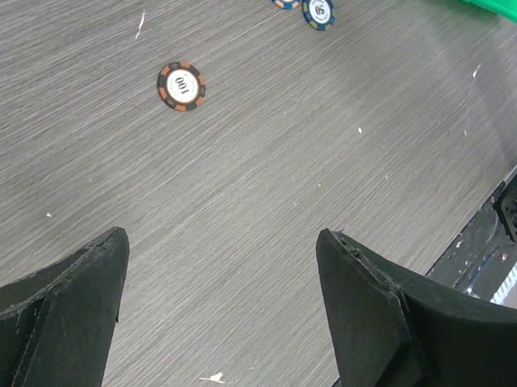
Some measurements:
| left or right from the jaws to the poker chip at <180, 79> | Left |
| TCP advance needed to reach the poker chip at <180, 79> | 19 cm |
